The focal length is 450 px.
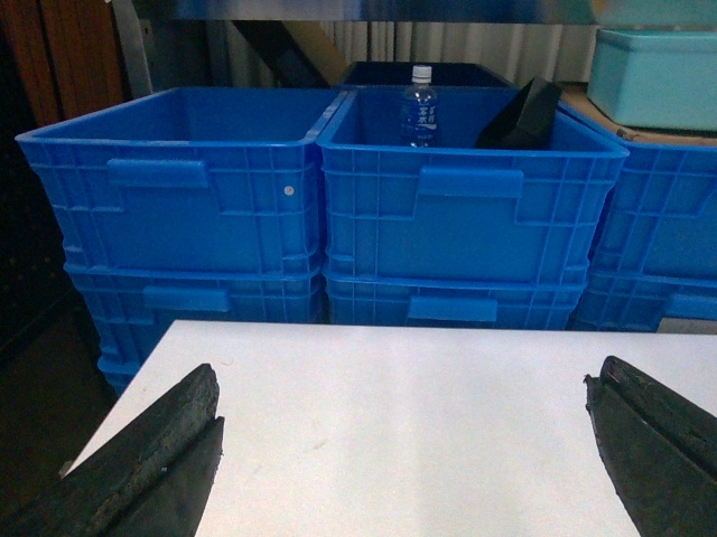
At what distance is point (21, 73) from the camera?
781mm

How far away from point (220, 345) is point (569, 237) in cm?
40.4

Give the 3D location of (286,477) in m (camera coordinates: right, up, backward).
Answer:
(-0.066, -0.160, -0.364)

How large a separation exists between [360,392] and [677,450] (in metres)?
0.385

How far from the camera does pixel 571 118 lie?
63.6 cm

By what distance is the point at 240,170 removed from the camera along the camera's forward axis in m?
0.462

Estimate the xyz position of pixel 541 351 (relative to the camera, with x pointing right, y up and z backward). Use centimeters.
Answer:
(19.2, -8.1, -50.3)

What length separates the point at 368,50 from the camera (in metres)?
1.830

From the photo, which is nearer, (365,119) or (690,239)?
(690,239)

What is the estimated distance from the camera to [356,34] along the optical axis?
1.799 metres

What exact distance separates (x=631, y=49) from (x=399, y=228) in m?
0.344

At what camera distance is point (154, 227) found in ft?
1.657

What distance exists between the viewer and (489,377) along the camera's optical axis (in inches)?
18.40

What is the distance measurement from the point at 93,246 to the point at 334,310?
0.290 metres

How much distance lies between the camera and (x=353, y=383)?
459mm

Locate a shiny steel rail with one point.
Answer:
(336,10)

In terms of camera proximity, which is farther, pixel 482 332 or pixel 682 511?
pixel 482 332

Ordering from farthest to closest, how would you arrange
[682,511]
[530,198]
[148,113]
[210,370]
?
[148,113], [530,198], [210,370], [682,511]
